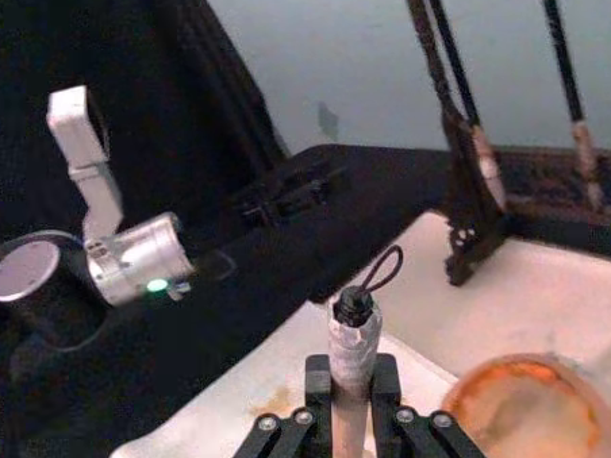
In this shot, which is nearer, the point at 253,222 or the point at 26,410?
the point at 253,222

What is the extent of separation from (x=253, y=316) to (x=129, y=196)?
497mm

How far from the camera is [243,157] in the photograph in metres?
1.074

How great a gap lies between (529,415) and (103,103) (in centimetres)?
84.5

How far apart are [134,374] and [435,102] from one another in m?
0.483

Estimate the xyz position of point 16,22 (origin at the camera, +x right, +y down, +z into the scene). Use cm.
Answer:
(-45.7, -32.8, 83.8)

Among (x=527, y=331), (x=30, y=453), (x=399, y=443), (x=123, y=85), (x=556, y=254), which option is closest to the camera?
(x=399, y=443)

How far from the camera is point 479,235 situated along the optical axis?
462mm

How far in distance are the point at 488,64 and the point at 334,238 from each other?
263 mm

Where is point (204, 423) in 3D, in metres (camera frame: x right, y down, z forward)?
(-0.084, 0.163, 0.457)

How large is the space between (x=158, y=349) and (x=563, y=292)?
16.63 inches

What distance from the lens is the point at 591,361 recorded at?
13.31 inches

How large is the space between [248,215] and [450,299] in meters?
0.185

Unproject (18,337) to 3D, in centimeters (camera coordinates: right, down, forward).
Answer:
(-42.9, 16.1, 81.6)

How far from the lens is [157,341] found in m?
0.622

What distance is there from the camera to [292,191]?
42.3 centimetres

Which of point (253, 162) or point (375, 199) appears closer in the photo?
point (375, 199)

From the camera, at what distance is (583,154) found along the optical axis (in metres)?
0.328

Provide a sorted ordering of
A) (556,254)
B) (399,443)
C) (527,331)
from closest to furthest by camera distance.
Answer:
1. (399,443)
2. (527,331)
3. (556,254)

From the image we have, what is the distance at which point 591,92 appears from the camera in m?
0.495

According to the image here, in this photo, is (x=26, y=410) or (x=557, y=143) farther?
(x=26, y=410)

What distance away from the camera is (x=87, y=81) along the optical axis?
90.6 centimetres

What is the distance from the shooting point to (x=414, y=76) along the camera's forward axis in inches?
26.66
